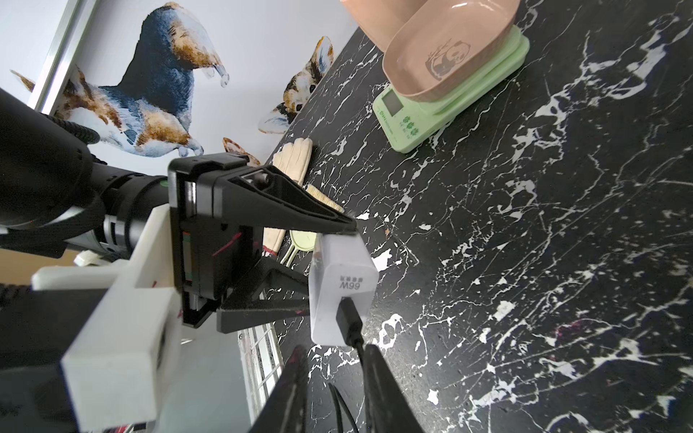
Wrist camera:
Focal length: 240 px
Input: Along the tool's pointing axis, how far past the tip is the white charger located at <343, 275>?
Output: ~3.1 cm.
